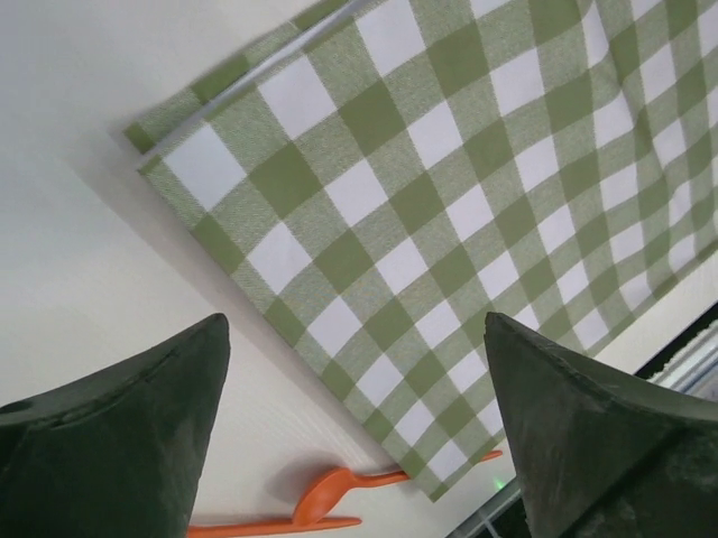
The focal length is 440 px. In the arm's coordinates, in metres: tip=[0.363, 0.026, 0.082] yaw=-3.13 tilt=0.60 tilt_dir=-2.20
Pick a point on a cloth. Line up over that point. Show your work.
Cloth: at (454, 161)
Where the gripper would land: (302, 257)
Gap right in the picture ~ 0.083 m
Gap up in the picture ~ 0.038 m
Picture right, in the arm's axes = (cos(yaw), sin(yaw)) = (cos(-3.13), sin(-3.13)) = (-1.000, -0.012)
Picture up, in the arm's axes = (-sin(yaw), cos(yaw)) = (0.012, -1.000)
Move = gap right * picture right + gap up * picture up = 0.083 * (-1.000, -0.012) + 0.038 * (0.012, -1.000) = (-0.083, -0.039) m
Goal = tip + move = (0.363, 0.026) + (-0.083, -0.039) = (0.280, -0.013) m
Distance to move = sqrt((-0.083)**2 + (-0.039)**2) = 0.092 m
Lined up before the move (within 0.02 m)? 0.092 >= 0.02, so no
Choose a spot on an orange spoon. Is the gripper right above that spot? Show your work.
Orange spoon: at (322, 495)
Where the gripper would land: (302, 257)
Gap right in the picture ~ 0.000 m
Gap up in the picture ~ -0.153 m
Picture right, in the arm's axes = (cos(yaw), sin(yaw)) = (cos(-3.13), sin(-3.13)) = (-1.000, -0.012)
Picture up, in the arm's axes = (-sin(yaw), cos(yaw)) = (0.012, -1.000)
Move = gap right * picture right + gap up * picture up = 0.000 * (-1.000, -0.012) + (-0.153) * (0.012, -1.000) = (-0.002, 0.153) m
Goal = tip + move = (0.363, 0.026) + (-0.002, 0.153) = (0.361, 0.179) m
Distance to move = sqrt((-0.002)**2 + 0.153**2) = 0.153 m
Lined up (within 0.02 m)? 0.153 >= 0.02, so no
